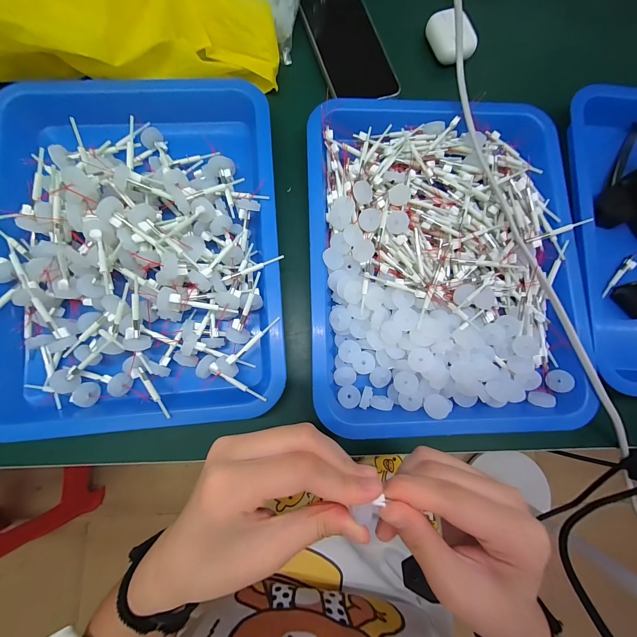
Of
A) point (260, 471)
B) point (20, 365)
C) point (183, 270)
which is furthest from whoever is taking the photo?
point (20, 365)

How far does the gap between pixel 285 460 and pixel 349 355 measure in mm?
133

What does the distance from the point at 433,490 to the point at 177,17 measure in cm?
45.1

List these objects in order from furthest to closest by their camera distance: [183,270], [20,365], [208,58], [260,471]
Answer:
[208,58] → [20,365] → [183,270] → [260,471]

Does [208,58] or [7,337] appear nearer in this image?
[7,337]

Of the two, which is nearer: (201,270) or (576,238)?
(201,270)

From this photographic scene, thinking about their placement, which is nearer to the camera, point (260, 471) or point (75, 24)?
point (260, 471)

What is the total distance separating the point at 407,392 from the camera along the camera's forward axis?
25.7cm

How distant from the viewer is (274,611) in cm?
26.9

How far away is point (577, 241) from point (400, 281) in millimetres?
185

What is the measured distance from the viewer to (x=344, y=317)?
0.256m

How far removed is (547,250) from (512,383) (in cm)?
13.8

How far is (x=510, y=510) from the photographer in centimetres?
15.1

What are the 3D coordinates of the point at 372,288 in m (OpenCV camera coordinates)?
(0.049, -0.027, 0.254)

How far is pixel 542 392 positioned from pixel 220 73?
0.471 m

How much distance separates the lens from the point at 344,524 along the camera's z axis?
0.491ft

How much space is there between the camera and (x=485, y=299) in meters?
0.272

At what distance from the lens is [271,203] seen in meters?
0.267

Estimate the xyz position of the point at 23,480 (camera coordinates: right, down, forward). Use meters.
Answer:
(-0.969, 0.533, 0.925)

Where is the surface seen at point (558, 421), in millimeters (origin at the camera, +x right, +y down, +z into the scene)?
(218, 94, 256)

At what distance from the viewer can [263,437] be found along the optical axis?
160 mm

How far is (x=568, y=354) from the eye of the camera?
0.876 ft

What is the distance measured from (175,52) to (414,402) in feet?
1.380
